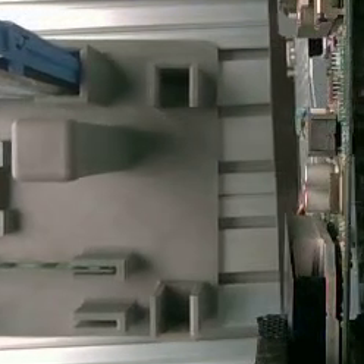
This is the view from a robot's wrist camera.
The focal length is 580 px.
Question: Please determine how far apart the surface at (21, 272) and the surface at (217, 234) are.
Answer: Around 134 millimeters.

Question: So how far away from us is the surface at (125, 344) in this picture?
Answer: Around 433 millimeters.

Question: Does the camera see the surface at (21, 272) from a shorter distance than the surface at (311, 288)?
Answer: No.

